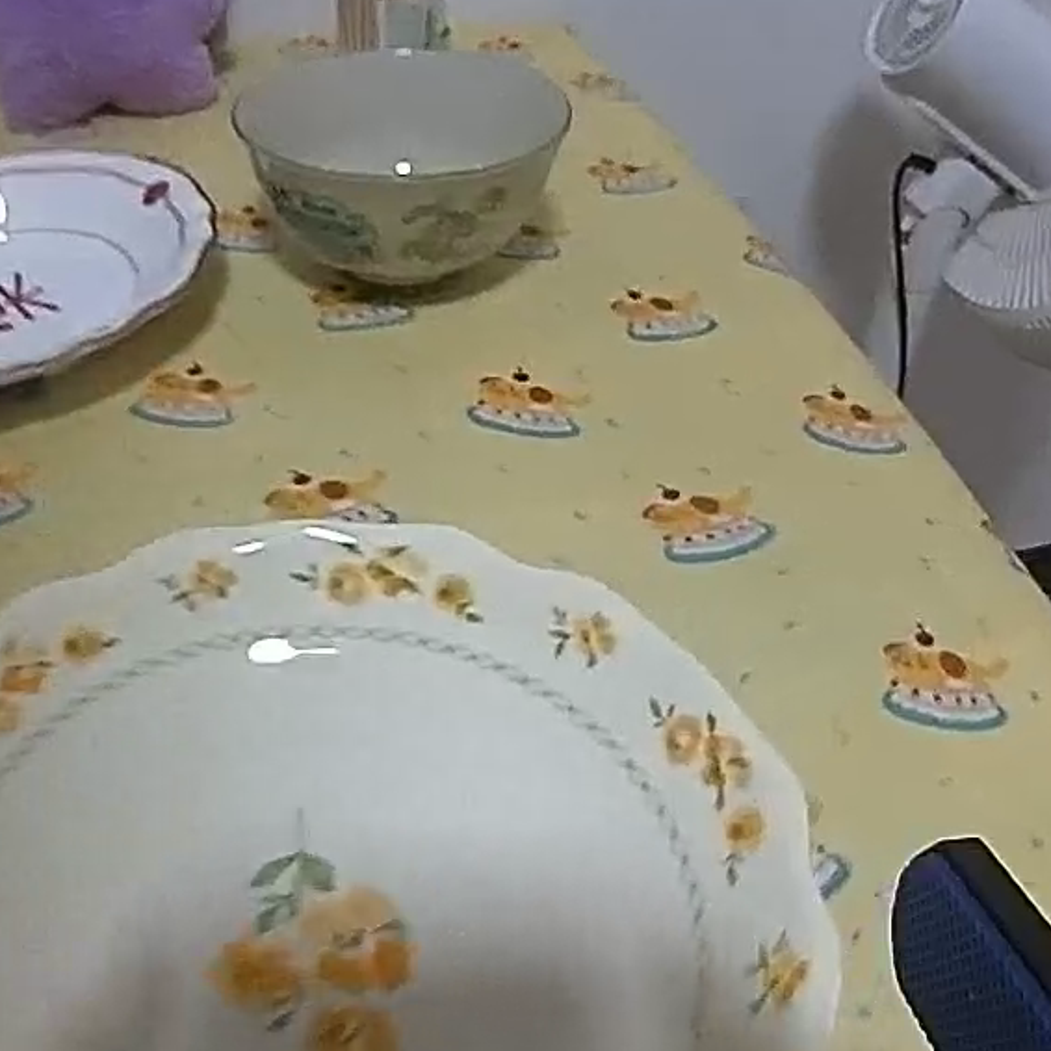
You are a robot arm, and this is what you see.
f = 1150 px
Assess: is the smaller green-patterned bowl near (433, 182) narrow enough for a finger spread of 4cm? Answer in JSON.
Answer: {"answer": false}
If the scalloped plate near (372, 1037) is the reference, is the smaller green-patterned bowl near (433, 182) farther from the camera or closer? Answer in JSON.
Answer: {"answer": "farther"}
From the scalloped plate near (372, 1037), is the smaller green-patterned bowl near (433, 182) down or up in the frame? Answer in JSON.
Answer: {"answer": "up"}
